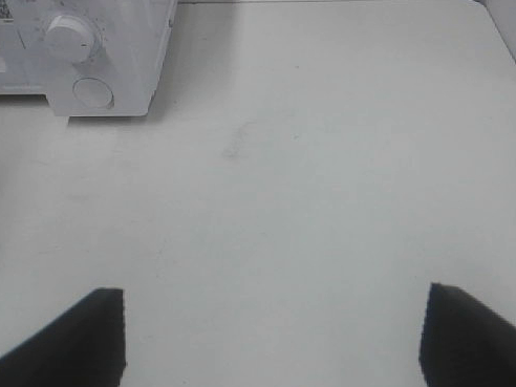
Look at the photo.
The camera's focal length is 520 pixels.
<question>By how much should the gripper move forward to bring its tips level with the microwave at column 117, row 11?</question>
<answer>14.2 inches.</answer>
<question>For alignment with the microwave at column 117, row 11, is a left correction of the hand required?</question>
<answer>Yes.</answer>
